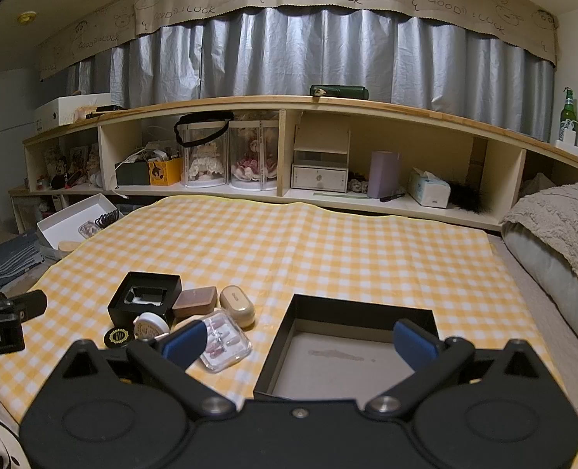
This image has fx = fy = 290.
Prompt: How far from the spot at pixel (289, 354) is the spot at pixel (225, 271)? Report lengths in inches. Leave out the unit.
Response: 8.9

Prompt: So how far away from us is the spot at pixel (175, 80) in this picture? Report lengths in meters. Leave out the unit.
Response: 1.005

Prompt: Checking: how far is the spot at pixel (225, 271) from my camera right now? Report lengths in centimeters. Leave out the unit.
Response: 53.4

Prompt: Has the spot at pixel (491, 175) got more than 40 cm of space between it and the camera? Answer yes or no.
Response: Yes.

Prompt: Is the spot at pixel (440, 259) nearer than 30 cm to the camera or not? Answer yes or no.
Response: No.

